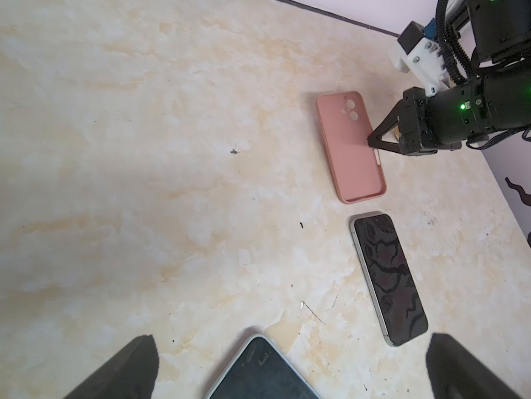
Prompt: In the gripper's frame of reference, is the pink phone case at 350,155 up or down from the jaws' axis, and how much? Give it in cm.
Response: The up/down offset of the pink phone case at 350,155 from the tool axis, in the end effector's frame, is 5.6cm down.

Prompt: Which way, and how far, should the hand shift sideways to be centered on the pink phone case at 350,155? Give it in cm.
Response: Approximately 9.0cm right.

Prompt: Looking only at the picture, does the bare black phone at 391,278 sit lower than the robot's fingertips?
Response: No.

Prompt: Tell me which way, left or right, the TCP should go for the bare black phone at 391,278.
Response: Right, that's it.

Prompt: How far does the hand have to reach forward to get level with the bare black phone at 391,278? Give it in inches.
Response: Still 8.5in.

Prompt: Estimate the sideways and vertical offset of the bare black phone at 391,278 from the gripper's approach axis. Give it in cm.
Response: It's 13.0cm right and 17.0cm down in the gripper's frame.

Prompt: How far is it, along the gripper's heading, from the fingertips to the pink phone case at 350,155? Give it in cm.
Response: Roughly 33.1cm.

